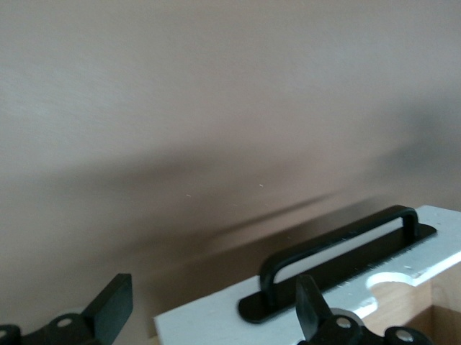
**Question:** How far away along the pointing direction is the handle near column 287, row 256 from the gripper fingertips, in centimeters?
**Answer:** 5.2 centimeters

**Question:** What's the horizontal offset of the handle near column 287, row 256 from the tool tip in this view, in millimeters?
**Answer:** right by 52 millimeters

